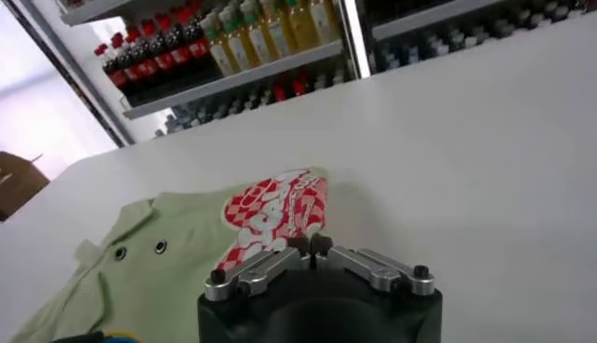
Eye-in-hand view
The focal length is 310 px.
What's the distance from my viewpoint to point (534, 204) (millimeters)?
Approx. 229 millimeters
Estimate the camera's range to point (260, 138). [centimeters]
Approx. 46.1 centimeters
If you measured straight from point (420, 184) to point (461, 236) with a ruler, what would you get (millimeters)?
Approx. 64 millimeters
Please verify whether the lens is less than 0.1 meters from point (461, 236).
No
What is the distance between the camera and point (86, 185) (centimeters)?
Approx. 56.3 centimeters
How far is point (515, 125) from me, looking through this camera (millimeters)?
Approx. 295 millimeters
